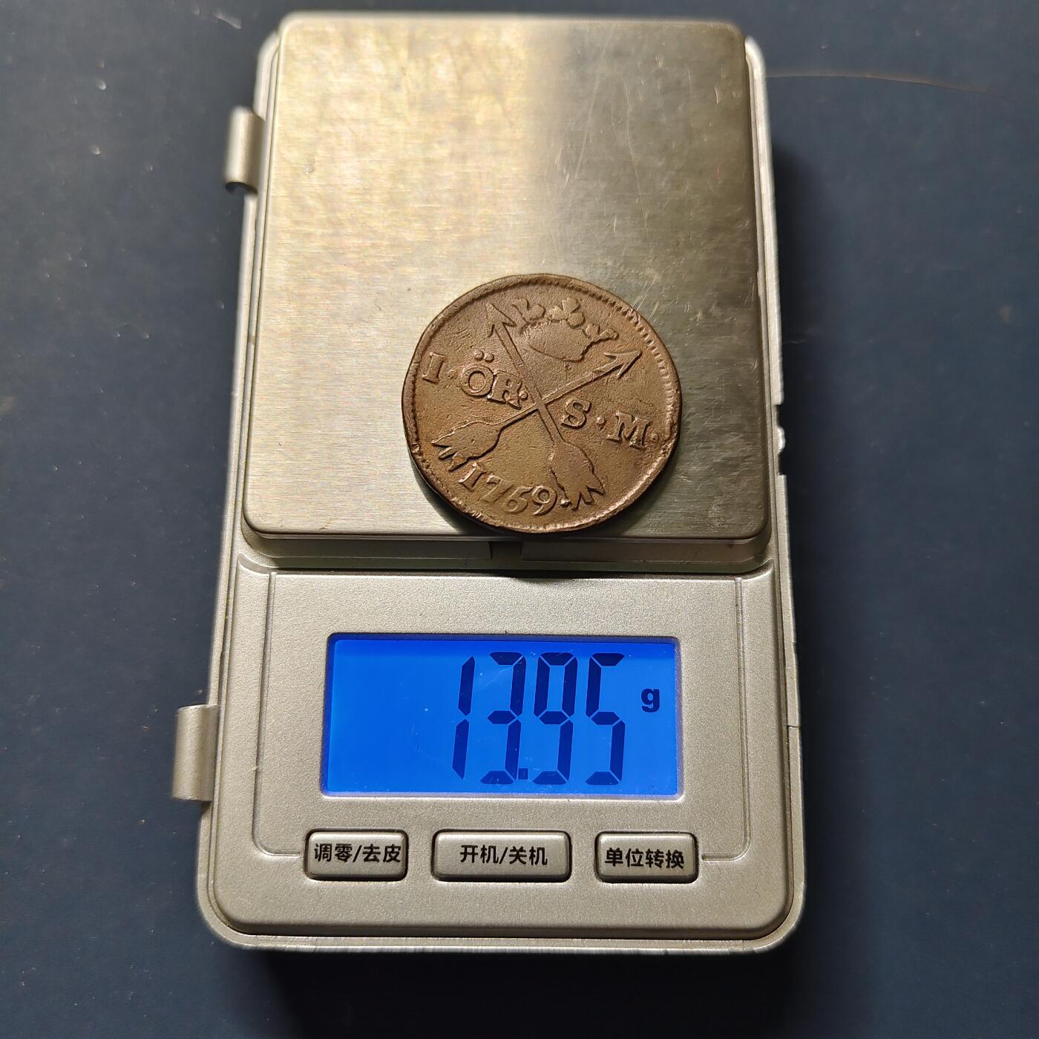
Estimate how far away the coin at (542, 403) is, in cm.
10.2
